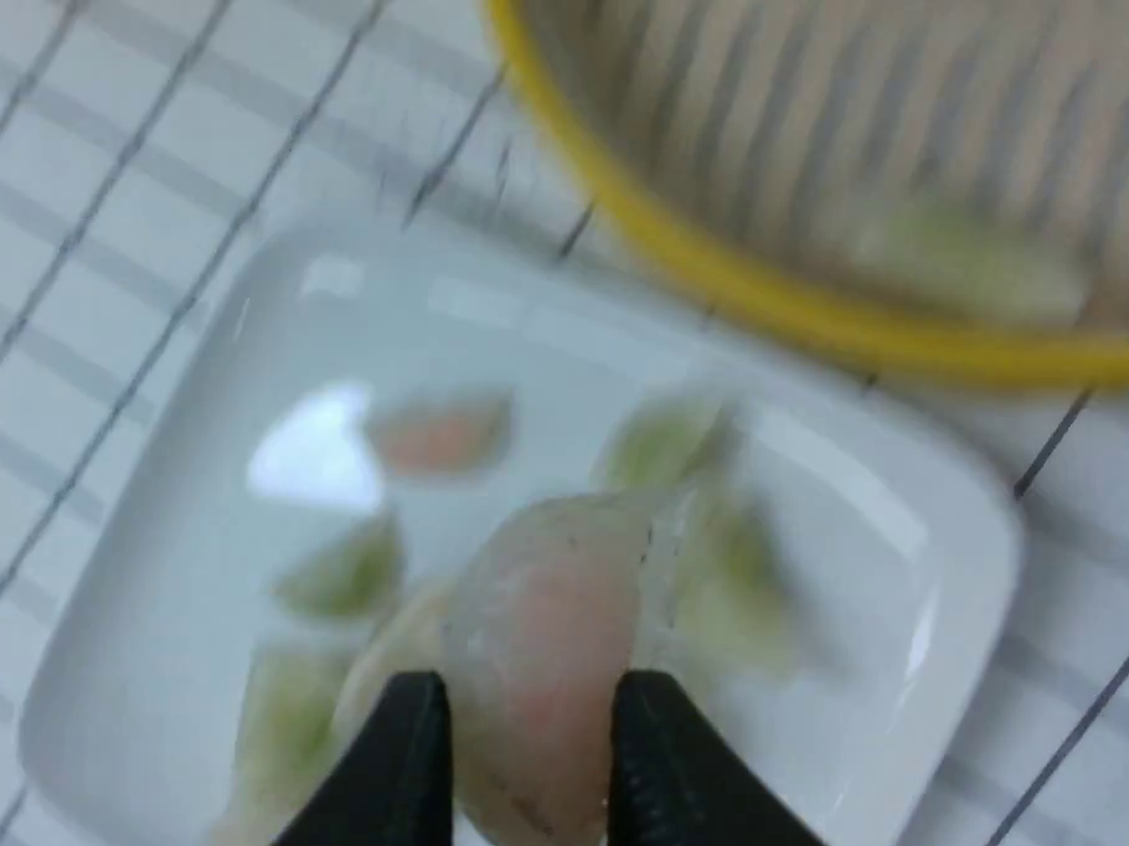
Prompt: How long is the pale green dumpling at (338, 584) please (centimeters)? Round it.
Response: 4 centimeters

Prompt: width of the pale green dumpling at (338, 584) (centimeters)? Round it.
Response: 2 centimeters

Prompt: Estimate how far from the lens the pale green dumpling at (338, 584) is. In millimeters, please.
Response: 337 millimeters

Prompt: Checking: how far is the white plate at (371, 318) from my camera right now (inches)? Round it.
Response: 13 inches

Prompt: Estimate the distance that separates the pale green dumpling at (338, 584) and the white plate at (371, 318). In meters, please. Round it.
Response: 0.08 meters

